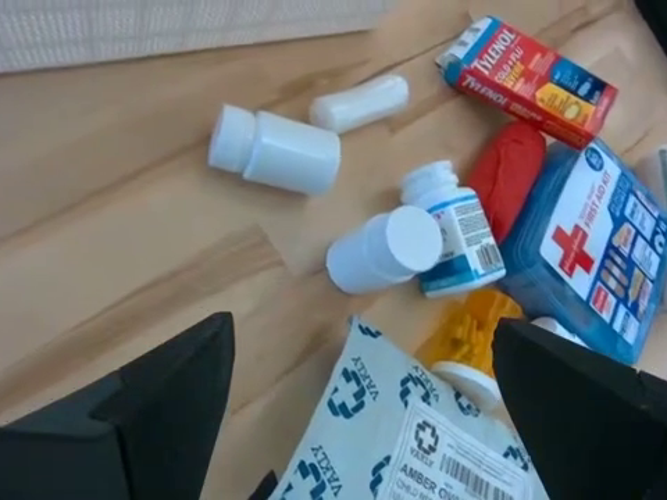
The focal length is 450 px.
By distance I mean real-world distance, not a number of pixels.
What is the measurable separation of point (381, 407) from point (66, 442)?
8.45 inches

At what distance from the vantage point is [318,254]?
299 mm

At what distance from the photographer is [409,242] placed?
0.810ft

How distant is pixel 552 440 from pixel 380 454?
16.7 centimetres

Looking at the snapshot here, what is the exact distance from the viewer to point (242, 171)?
276 millimetres

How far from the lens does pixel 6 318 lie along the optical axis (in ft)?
0.70

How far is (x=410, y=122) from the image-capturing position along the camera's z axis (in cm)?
36.6

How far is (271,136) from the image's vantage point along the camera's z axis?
10.54 inches

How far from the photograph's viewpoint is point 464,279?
0.29 meters

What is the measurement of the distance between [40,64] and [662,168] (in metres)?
0.59

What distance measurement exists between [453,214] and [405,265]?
7.1cm

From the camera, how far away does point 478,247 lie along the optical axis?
298 mm

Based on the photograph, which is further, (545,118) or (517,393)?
(545,118)

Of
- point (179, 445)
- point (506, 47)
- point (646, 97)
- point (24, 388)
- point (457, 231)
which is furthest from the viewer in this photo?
point (646, 97)

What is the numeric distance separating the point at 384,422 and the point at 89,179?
0.21m

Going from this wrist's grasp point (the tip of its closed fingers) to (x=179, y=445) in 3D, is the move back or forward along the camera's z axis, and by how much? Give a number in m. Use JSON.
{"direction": "back", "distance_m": 0.035}

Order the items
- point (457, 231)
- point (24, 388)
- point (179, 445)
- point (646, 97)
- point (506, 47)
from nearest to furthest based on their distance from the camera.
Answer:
point (179, 445), point (24, 388), point (457, 231), point (506, 47), point (646, 97)

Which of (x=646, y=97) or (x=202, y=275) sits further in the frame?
(x=646, y=97)

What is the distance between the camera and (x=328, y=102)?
0.31 meters

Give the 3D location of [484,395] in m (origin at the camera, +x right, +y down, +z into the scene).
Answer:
(0.094, 0.090, 0.280)

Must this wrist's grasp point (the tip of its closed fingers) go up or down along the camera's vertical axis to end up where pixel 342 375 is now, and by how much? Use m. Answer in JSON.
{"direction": "down", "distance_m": 0.045}

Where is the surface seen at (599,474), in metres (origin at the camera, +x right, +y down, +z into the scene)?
(0.043, 0.036, 0.072)

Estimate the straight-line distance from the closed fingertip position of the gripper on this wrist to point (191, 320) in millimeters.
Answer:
169

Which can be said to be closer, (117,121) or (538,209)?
(117,121)

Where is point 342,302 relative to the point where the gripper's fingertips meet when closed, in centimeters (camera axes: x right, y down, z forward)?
(-0.2, 1.4, 18.8)

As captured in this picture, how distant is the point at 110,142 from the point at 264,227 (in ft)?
0.33

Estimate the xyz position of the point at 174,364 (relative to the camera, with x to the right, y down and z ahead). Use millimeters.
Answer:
(-27, 20, 76)
